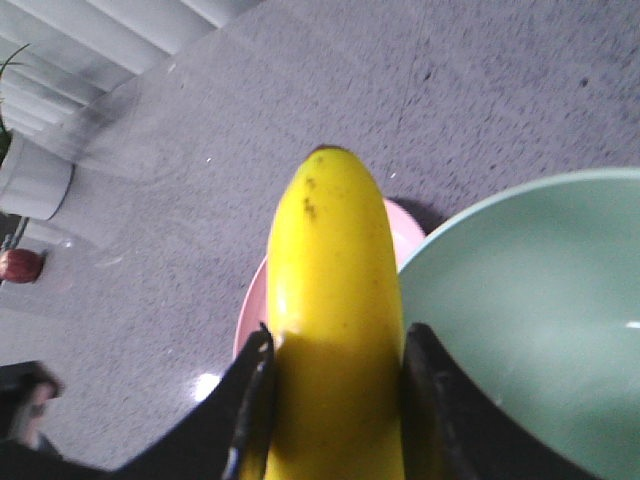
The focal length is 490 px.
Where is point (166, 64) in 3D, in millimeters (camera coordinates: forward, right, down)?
(932, -298, -312)

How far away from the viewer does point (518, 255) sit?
0.227 meters

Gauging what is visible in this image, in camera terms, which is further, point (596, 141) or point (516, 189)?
point (596, 141)

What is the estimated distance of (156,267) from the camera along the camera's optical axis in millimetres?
644

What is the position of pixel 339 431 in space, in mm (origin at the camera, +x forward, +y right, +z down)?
(97, 3, 40)

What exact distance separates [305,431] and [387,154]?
1.083 ft

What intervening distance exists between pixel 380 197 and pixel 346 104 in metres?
0.371

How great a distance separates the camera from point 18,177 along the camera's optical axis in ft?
3.256

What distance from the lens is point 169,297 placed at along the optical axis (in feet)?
1.925

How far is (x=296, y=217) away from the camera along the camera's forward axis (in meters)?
0.113

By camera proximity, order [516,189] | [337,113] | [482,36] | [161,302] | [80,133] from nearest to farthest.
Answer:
[516,189] < [482,36] < [337,113] < [161,302] < [80,133]

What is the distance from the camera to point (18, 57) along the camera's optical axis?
103.9cm

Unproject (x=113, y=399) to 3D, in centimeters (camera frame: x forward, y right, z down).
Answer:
(59.4, -25.3, 20.4)

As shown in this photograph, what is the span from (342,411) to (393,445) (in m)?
0.011

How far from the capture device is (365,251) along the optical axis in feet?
0.353

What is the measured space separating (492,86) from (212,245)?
0.345 m

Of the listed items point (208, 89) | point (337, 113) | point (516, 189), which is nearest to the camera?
point (516, 189)

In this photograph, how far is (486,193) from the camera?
1.062 ft

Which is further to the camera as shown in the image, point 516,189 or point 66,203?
point 66,203

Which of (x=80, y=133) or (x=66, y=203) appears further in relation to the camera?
(x=80, y=133)

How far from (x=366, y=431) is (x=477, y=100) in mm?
311

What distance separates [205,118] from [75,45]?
45.3 cm

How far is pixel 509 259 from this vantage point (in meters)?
0.229
